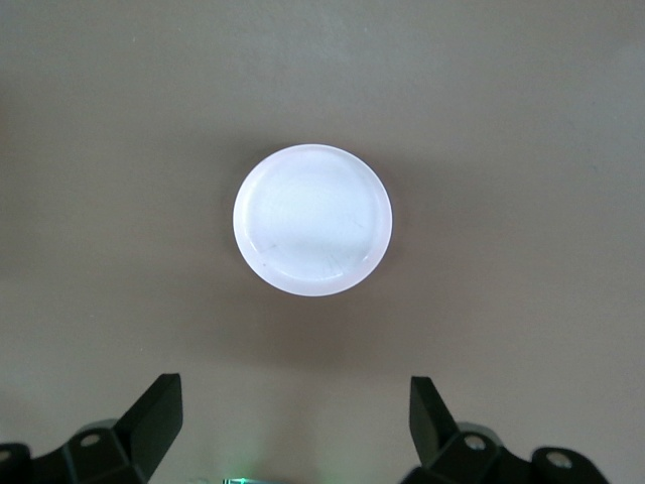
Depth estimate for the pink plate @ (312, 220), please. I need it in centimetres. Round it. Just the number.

47

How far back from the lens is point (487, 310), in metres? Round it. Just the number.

0.52

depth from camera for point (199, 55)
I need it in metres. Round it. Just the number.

0.41

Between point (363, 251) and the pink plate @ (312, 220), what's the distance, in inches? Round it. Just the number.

3

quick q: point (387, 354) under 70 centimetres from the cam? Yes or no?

Yes

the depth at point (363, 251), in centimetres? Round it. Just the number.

48

